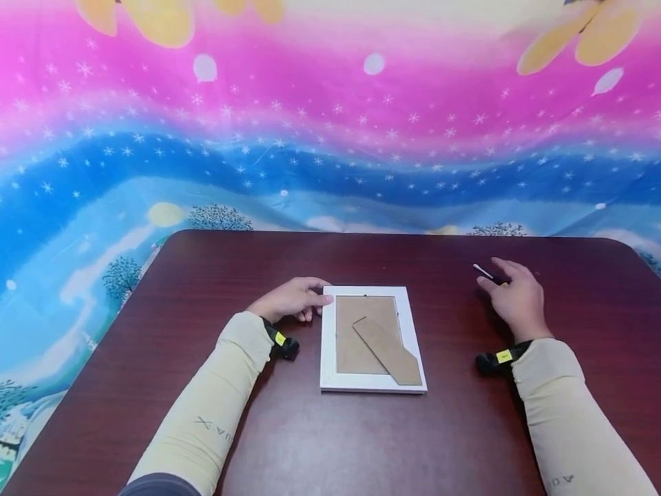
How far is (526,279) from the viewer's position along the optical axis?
1.691ft

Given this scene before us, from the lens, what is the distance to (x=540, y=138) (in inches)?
21.54

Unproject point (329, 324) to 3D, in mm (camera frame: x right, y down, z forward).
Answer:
(-2, 140, 531)

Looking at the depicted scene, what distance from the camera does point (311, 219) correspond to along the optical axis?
70.3 centimetres

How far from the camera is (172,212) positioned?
0.706 meters

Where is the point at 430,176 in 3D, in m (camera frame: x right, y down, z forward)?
(0.173, -0.138, 0.571)

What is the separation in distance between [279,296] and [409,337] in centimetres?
21.7

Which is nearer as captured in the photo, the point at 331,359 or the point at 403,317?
the point at 331,359

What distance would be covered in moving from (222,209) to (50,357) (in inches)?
15.98

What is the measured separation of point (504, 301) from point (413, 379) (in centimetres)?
19.4

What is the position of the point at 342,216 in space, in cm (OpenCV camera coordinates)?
(2.5, -7.8, 70.9)

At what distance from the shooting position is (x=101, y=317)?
52.6cm

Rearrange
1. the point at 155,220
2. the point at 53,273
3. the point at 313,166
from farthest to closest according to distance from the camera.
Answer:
the point at 155,220 → the point at 313,166 → the point at 53,273

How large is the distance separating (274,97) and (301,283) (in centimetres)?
34.3

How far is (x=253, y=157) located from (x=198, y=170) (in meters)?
0.116

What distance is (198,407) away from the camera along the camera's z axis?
38.0cm

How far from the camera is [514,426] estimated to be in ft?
1.445

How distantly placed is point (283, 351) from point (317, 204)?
337 millimetres

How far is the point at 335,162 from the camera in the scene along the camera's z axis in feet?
1.881

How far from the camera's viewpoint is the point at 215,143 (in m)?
0.534

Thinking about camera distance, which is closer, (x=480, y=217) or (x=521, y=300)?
(x=521, y=300)

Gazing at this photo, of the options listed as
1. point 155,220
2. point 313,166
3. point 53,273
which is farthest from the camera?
point 155,220

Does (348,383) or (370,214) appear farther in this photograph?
(370,214)
